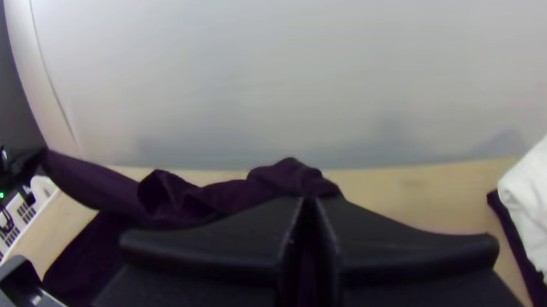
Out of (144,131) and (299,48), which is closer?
(299,48)

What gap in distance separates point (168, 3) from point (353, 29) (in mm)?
383

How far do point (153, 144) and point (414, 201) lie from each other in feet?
2.258

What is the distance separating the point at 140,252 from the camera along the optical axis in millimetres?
42

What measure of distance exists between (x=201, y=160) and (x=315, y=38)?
43.6cm

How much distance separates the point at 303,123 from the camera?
538 mm

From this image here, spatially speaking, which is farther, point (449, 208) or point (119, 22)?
point (119, 22)

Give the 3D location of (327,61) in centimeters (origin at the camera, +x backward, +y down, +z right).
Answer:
(-44.7, -16.3, 9.5)

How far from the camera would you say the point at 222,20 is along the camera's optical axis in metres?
0.460

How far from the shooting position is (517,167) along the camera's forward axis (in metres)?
0.215

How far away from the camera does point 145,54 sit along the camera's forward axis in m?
0.561

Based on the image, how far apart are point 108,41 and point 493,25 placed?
0.882 m

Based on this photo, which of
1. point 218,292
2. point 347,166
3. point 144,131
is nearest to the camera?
point 218,292

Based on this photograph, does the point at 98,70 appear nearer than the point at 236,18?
No

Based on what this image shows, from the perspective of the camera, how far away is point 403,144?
0.493 metres

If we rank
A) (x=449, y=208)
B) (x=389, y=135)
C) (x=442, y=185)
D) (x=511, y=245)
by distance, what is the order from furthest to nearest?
(x=389, y=135)
(x=442, y=185)
(x=449, y=208)
(x=511, y=245)

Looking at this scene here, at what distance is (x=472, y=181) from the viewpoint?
0.309 m

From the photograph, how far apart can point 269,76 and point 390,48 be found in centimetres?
23.2

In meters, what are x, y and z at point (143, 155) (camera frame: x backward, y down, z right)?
(-0.778, 0.015, -0.414)

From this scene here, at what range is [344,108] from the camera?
49.1 cm

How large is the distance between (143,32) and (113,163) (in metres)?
0.571

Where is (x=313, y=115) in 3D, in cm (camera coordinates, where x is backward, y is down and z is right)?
(-51.9, -7.6, 7.8)

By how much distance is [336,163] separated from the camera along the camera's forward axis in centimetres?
56.8
